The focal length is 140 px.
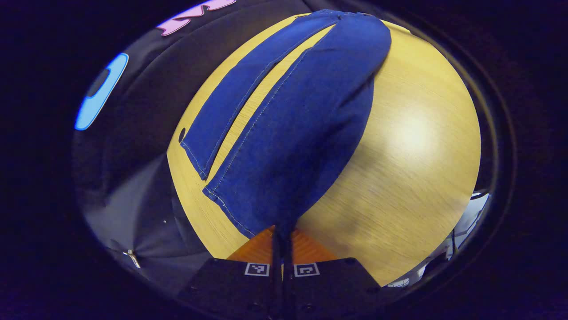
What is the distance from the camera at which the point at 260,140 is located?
0.611 ft

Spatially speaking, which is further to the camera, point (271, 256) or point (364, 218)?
point (364, 218)

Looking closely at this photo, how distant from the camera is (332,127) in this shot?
0.14 metres

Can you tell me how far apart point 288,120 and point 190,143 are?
11.69 inches

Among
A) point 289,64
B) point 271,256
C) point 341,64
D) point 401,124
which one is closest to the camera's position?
point 271,256

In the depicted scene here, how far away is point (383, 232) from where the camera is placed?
91mm

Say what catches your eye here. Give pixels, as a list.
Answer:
- wooden table (412, 178)

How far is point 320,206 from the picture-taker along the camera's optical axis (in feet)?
0.43

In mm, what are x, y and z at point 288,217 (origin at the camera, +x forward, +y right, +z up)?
(143, 6, -67)

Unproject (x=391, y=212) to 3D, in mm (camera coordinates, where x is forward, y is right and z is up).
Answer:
(93, 98, -51)

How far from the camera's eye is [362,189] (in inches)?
4.48

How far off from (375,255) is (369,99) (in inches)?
7.30

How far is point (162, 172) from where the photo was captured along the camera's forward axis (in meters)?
0.46

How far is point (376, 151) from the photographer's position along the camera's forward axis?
0.11 meters

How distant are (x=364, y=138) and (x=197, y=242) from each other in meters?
0.71

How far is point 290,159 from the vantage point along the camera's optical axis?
6.14 inches

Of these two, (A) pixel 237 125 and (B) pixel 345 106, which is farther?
(A) pixel 237 125

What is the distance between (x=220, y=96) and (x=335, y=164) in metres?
0.34
